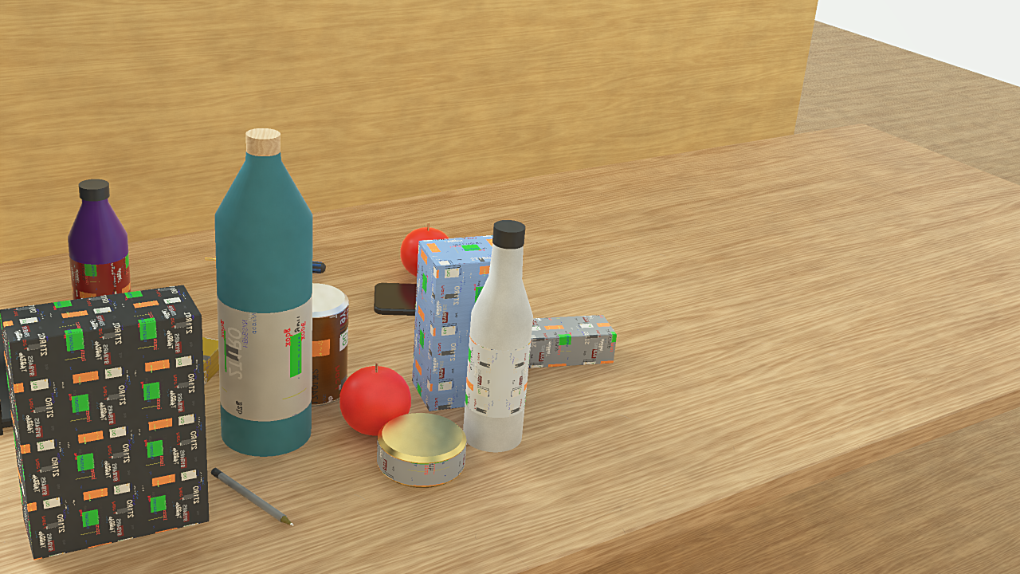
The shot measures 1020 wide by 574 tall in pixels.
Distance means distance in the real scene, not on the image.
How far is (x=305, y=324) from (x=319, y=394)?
0.134 meters

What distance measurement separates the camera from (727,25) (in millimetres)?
2272

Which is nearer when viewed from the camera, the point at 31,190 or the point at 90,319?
the point at 90,319

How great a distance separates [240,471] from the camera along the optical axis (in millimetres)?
1154

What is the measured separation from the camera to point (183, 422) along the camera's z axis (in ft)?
3.372

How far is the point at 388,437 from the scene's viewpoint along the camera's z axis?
1.163 meters

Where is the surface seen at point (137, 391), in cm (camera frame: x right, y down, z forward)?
(-30.3, 8.4, 99.6)

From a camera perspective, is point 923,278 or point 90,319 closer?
point 90,319

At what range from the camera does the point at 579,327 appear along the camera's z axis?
1.392 meters

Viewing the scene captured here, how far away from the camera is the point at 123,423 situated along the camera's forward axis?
1002 mm

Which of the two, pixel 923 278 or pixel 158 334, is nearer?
pixel 158 334

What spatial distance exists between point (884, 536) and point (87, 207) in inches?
66.21

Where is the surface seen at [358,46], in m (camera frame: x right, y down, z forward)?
(-0.231, -0.365, 1.863)

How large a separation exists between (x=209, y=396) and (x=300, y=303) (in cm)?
20.8

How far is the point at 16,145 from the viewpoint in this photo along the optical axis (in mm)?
1638

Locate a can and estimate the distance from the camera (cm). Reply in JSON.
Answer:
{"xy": [421, 450], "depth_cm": 114.7}

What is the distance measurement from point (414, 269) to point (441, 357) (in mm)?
305

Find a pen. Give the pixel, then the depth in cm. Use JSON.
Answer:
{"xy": [251, 496], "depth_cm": 111.0}

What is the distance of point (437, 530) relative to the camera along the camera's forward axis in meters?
1.096
